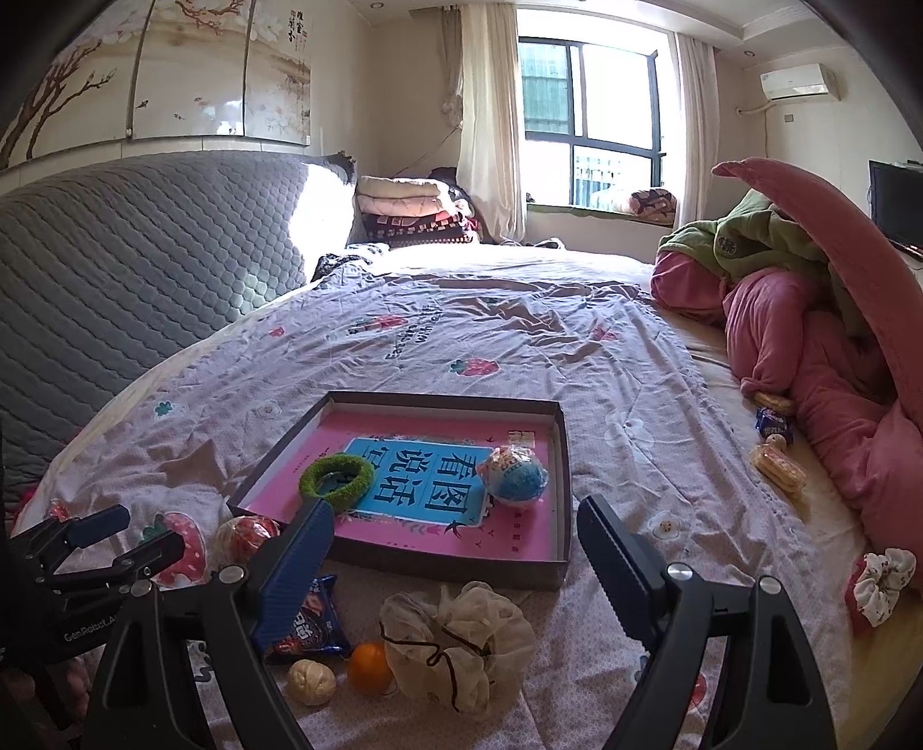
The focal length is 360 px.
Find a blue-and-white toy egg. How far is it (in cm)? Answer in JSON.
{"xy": [514, 475], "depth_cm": 27.9}
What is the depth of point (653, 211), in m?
2.27
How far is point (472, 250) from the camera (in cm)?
150.5
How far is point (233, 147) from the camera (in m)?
0.94
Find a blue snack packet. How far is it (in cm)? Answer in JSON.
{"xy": [315, 634], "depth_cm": 19.3}
